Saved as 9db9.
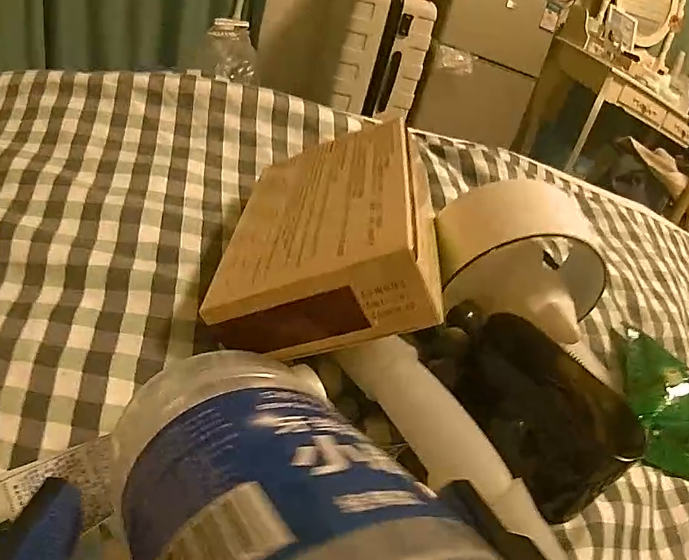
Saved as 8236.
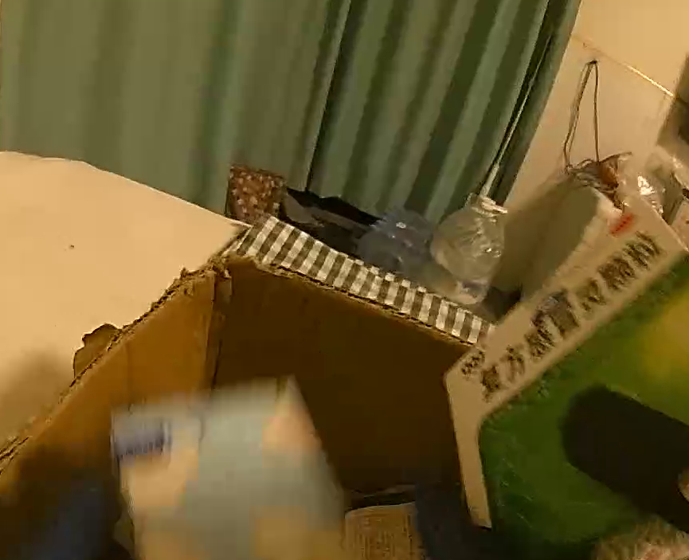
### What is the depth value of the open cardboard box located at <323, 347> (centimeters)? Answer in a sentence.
From the look of it, the open cardboard box located at <323, 347> is 25.4 cm from the camera.

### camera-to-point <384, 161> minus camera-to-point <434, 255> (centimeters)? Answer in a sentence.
The camera's distance to point <384, 161> is greater than its distance to point <434, 255> by 45.6 cm.

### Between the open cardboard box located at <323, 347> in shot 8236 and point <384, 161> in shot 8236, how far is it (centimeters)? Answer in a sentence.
The real-world distance between point <384, 161> in shot 8236 and the open cardboard box located at <323, 347> in shot 8236 is approximately 190.3 cm.

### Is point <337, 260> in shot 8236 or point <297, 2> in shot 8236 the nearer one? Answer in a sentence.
Of point <337, 260> in shot 8236 and point <297, 2> in shot 8236, the shallower in depth is point <337, 260> in shot 8236.

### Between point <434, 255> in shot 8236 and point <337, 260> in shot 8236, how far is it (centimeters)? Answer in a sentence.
Point <337, 260> in shot 8236 and point <434, 255> in shot 8236 are 114.3 cm apart.

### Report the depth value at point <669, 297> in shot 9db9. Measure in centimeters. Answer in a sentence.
Point <669, 297> in shot 9db9 is at a depth of 30.1 cm.

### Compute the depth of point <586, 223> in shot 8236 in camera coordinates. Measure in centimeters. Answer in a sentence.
Relative to the camera, point <586, 223> in shot 8236 sits at a depth of 153.7 cm.

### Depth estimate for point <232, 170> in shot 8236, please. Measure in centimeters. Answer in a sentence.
The distance from the camera to point <232, 170> in shot 8236 is 161.1 cm.

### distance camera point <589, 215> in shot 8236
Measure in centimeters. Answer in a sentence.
Point <589, 215> in shot 8236 sits 152.8 cm from the camera.

